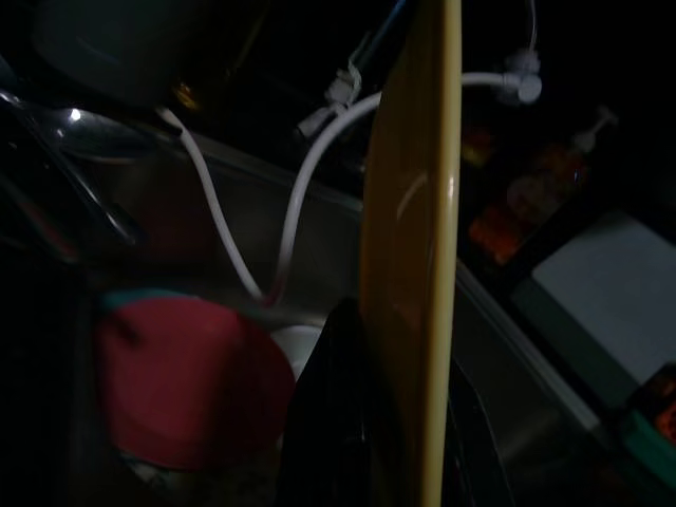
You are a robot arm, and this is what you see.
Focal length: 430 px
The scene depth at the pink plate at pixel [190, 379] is 43 cm.
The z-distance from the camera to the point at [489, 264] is 71 cm.
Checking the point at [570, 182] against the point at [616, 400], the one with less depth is the point at [616, 400].
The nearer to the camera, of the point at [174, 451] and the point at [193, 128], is the point at [174, 451].
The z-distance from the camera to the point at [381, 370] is 7 cm.
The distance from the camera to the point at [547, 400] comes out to 52 cm.
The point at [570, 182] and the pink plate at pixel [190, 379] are 60 cm apart.
